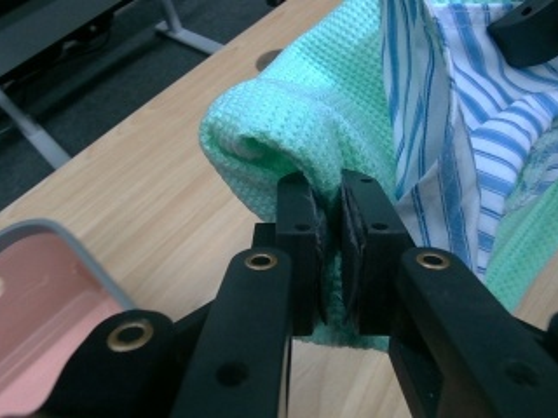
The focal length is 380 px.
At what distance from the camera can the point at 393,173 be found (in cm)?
12.7

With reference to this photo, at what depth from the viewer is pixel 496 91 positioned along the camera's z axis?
0.128 metres

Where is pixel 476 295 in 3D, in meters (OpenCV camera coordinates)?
(0.033, 0.014, 0.061)

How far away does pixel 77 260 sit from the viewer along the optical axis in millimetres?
287

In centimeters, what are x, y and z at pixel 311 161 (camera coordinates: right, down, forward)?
(0.8, -1.2, 9.7)

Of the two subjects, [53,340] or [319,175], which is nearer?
[319,175]

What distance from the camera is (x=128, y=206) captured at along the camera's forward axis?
37.1 cm

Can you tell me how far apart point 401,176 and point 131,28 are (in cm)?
218.8

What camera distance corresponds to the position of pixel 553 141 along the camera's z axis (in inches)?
5.10

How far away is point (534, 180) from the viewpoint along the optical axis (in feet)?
0.431

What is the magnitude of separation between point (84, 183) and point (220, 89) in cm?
18.1

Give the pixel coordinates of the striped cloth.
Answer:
(468, 131)

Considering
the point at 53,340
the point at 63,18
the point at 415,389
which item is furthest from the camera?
the point at 63,18

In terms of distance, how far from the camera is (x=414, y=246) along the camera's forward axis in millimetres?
79

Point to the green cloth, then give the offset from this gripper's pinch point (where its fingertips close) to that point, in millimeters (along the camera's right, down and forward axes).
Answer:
[295, 131], offset (-11, -22, -15)

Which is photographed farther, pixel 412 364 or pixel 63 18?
pixel 63 18

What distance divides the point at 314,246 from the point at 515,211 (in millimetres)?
93

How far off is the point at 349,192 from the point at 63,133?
5.712ft

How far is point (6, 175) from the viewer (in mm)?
1485
